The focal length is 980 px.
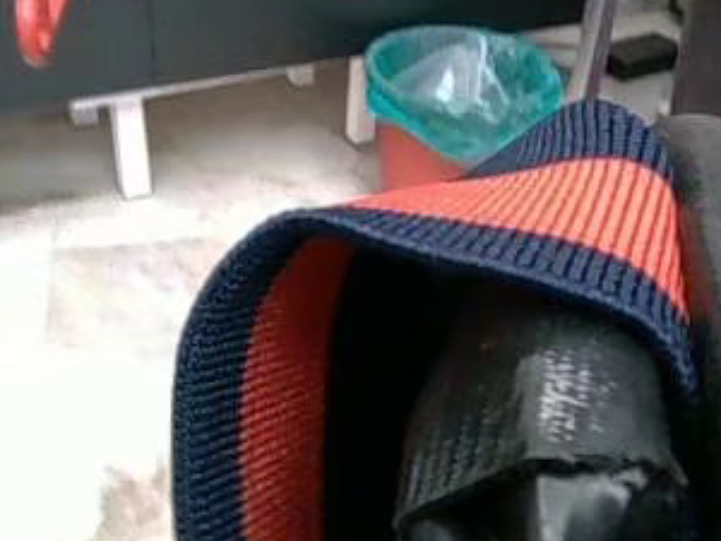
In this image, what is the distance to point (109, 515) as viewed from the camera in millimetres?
1053

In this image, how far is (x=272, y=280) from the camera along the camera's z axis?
7.5 centimetres

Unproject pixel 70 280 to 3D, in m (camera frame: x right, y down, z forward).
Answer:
(-0.373, 0.008, 1.347)

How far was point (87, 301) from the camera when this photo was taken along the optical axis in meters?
1.31

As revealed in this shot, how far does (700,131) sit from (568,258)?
0.03 meters

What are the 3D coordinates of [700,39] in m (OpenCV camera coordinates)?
(0.465, -0.314, 1.271)

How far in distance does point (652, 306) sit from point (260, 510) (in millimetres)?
37

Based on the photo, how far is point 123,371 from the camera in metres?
1.22

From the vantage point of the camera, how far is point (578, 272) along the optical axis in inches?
2.30

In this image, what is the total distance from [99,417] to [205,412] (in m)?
1.12

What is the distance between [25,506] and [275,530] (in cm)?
105.3

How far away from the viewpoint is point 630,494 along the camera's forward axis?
0.06 metres

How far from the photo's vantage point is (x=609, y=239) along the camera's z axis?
6.1 centimetres

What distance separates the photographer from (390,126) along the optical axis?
4.375 feet

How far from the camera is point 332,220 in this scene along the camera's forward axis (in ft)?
0.21

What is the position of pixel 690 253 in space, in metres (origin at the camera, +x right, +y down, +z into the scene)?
(0.023, -0.001, 0.065)
